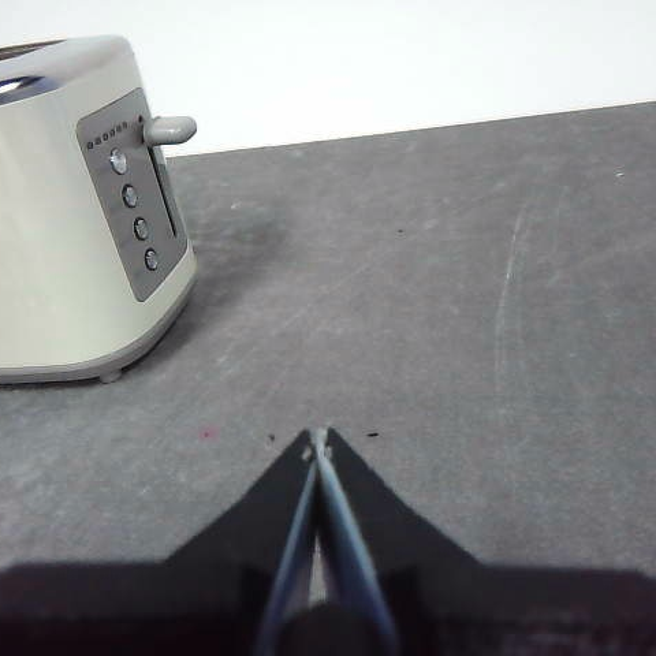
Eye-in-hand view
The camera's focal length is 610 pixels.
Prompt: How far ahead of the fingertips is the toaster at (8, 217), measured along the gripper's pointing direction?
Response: 0.211 meters

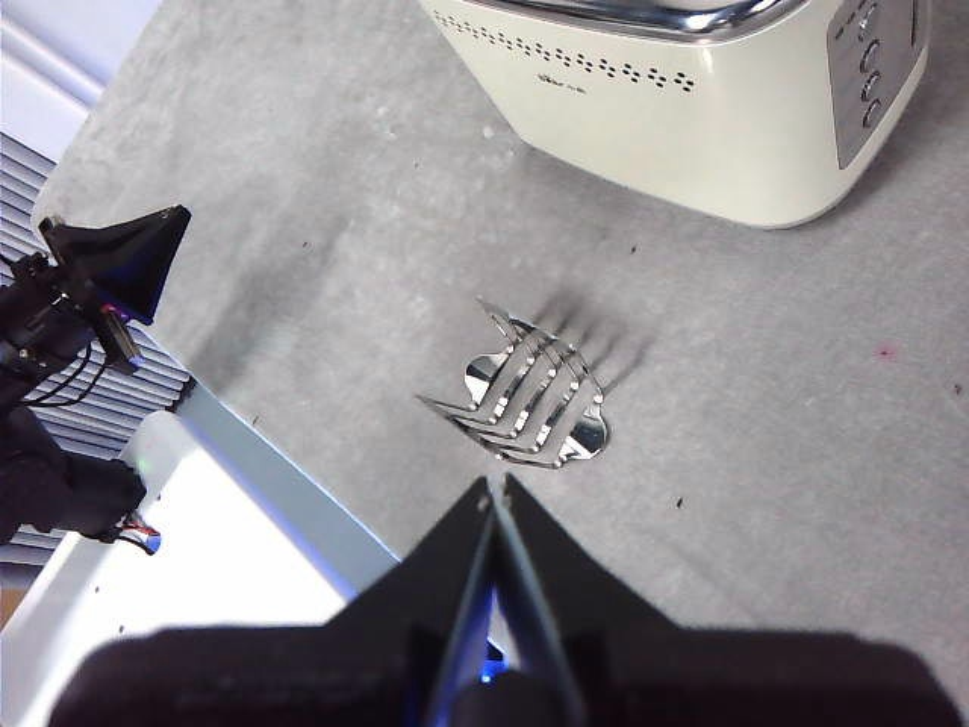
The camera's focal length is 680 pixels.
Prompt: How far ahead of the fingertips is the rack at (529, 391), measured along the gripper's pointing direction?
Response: 0.308 meters

